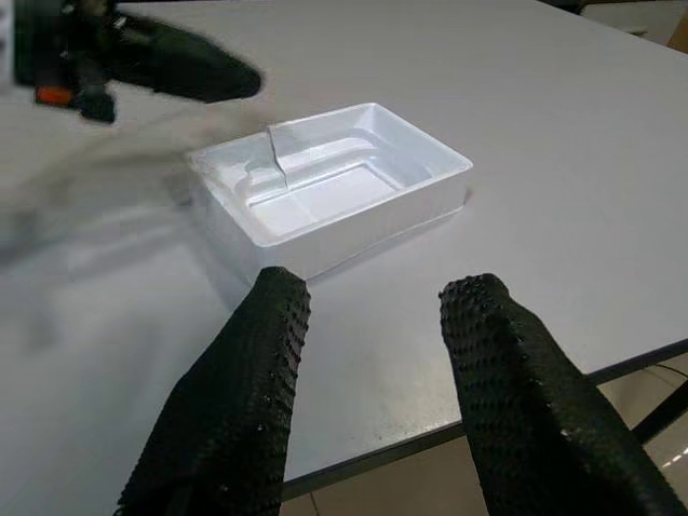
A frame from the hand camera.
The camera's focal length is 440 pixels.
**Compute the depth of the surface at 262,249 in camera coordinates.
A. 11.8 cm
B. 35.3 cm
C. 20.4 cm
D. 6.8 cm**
C. 20.4 cm

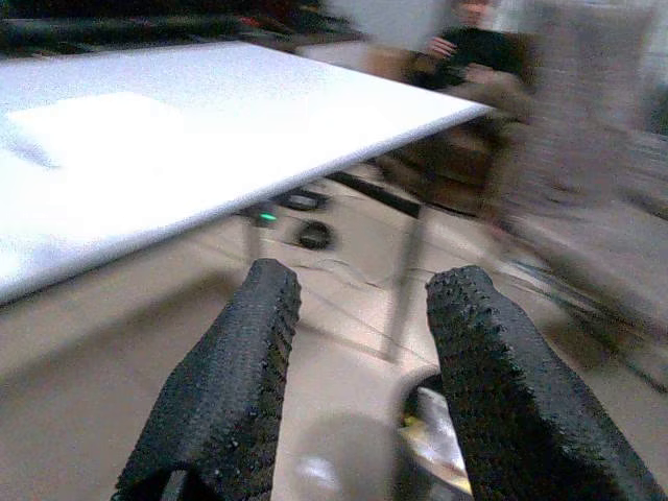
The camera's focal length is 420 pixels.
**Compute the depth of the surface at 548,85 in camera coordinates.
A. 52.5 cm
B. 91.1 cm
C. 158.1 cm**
B. 91.1 cm

